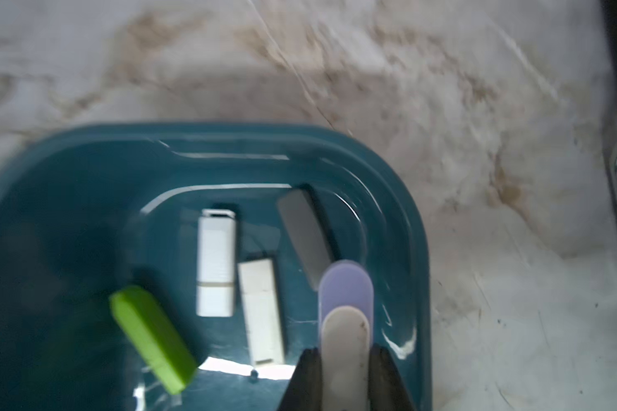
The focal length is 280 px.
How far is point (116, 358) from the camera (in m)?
0.144
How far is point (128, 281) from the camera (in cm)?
15.1
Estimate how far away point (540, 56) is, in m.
0.172
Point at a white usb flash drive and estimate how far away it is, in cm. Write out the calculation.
Position in the image: (216, 221)
Opposite edges: (197, 262), (234, 263)
Size in pixels = √((234 - 197)² + (263 - 262)²) = 37 px
Physical size ≈ 2.1 cm
Distance from the camera = focal length · physical size / size in pixels = 280 · 2.1 / 37 = 15.9 cm
